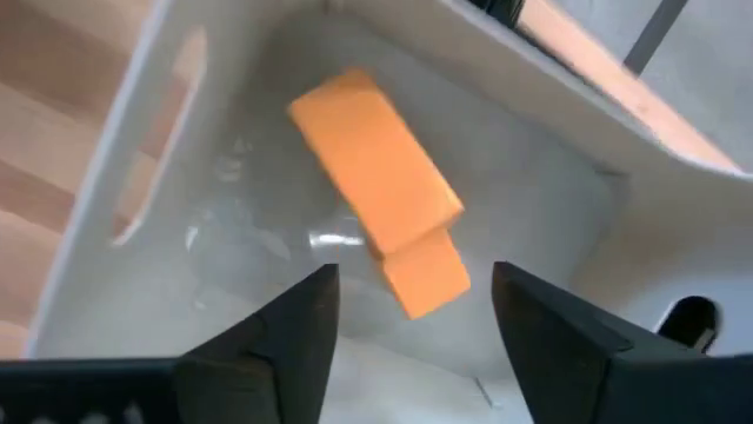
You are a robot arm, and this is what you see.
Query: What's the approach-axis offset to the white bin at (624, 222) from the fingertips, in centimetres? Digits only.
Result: 7.7
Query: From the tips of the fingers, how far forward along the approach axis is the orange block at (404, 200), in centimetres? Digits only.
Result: 3.7
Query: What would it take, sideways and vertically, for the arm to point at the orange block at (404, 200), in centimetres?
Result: 0.3 to the left and 1.1 up
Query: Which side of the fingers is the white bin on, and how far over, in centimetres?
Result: 10.7 to the right
